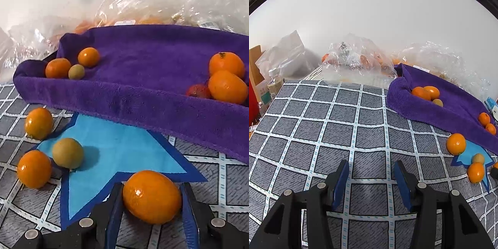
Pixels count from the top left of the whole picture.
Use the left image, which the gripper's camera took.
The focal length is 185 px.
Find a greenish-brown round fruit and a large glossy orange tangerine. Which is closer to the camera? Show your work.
Greenish-brown round fruit: pixel (67, 152), depth ≈ 13.4 cm
Large glossy orange tangerine: pixel (152, 197), depth ≈ 10.0 cm
Compare the depths: 10.0 < 13.4
Closer to the camera: large glossy orange tangerine
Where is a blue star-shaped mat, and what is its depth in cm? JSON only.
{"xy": [115, 151], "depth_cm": 15.4}
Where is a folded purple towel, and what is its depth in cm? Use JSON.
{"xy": [148, 104], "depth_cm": 14.8}
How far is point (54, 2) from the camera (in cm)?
38.8
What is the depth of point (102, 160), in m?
0.150
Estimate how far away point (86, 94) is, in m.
0.168
